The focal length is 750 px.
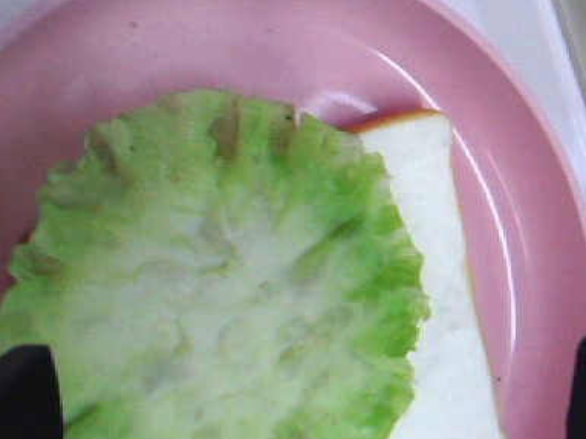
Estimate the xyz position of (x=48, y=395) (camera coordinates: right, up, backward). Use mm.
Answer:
(-37, -26, -116)

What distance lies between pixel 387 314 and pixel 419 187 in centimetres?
3.9

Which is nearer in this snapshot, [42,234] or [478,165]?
[42,234]

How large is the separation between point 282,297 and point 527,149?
9.5 centimetres

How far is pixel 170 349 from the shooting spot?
0.187m

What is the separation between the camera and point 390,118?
222 mm

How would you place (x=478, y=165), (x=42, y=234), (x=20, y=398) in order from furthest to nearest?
(x=478, y=165) > (x=42, y=234) > (x=20, y=398)

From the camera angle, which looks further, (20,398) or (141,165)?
(141,165)

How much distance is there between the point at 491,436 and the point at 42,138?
0.517 ft

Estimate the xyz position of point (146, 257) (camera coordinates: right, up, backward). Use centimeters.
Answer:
(-3.6, -0.9, -18.5)

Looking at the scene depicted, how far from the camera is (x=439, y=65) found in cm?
22.6

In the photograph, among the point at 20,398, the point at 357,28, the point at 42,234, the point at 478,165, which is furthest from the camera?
the point at 478,165

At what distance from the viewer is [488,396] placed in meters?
0.233

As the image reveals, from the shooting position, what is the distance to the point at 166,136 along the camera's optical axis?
0.619 ft

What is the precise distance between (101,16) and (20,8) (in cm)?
2.7

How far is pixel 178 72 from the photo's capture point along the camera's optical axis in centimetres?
20.8

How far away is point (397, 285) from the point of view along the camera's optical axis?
210mm

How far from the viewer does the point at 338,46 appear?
8.77 inches

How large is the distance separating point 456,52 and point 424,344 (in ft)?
0.284

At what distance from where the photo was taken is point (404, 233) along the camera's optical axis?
8.31 inches

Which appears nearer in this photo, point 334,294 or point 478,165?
point 334,294

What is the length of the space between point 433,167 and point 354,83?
0.036 metres

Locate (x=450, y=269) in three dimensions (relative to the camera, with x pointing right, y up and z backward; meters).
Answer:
(0.047, -0.015, -0.225)
